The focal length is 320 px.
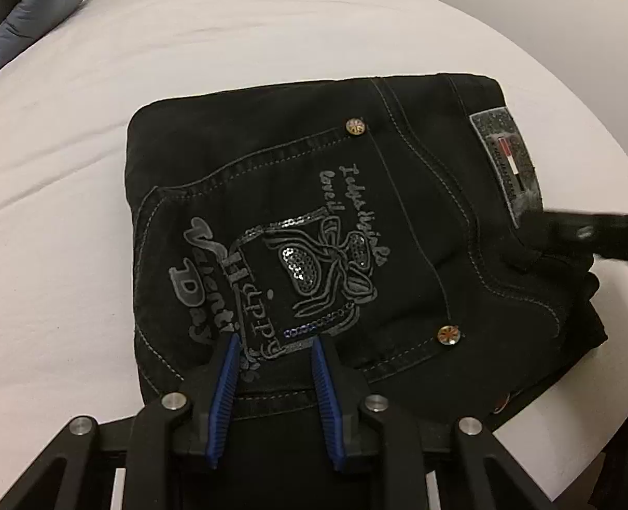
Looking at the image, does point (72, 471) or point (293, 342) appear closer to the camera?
point (72, 471)

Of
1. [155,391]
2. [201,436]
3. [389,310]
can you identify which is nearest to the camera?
[201,436]

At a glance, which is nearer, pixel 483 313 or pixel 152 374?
pixel 152 374

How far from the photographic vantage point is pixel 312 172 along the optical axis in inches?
5.84

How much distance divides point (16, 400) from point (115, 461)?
13.6cm

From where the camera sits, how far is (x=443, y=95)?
0.169 meters

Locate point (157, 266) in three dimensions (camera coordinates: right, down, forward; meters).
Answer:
(-0.062, 0.005, 0.117)

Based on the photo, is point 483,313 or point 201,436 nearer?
point 201,436

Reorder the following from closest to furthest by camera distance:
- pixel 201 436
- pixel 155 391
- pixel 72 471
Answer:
pixel 72 471, pixel 201 436, pixel 155 391

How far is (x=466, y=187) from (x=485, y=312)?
0.067 meters

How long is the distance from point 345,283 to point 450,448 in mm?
84

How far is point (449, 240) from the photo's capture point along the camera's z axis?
153mm

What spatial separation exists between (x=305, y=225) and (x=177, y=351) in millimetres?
75

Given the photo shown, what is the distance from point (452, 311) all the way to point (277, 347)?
0.089 meters

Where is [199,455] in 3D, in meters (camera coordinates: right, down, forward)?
(-0.025, 0.046, 0.060)

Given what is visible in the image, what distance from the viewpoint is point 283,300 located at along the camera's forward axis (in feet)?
0.432

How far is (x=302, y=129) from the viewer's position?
0.501 ft

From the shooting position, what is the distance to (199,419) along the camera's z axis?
68 mm

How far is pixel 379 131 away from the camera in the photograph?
0.161 m

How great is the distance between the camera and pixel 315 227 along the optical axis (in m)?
0.142

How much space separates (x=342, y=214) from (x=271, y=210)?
0.105 ft

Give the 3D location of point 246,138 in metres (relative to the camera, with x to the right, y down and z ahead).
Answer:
(-0.032, -0.057, 0.146)

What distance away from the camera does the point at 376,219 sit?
14.8 centimetres
